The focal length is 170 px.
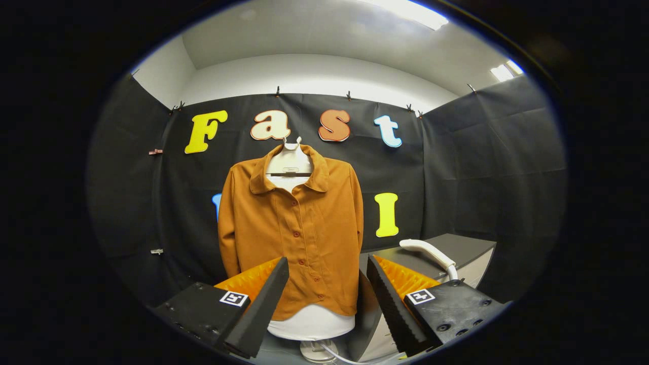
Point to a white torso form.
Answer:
[309, 322]

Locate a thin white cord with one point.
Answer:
(336, 354)

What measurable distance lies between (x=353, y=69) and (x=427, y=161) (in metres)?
1.145

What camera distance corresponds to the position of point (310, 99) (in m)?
0.938

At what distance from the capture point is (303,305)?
1.200 ft

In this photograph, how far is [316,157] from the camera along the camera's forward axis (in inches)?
19.29

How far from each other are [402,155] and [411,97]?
80.2 centimetres

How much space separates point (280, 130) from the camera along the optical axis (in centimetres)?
86.4

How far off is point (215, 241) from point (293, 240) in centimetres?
65.1

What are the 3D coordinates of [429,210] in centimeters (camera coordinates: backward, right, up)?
(-104.7, 74.3, -17.3)

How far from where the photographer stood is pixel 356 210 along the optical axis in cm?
49.2

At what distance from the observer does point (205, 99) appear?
0.790 meters

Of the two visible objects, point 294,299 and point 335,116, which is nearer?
point 294,299

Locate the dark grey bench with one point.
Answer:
(466, 246)

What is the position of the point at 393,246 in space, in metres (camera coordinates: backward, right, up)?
(-1.002, 0.447, -0.439)

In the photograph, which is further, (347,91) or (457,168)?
(347,91)

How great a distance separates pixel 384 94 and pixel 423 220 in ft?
3.985

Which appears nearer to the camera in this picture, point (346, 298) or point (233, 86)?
point (346, 298)

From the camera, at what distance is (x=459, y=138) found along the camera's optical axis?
0.852 m

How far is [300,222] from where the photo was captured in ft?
1.439
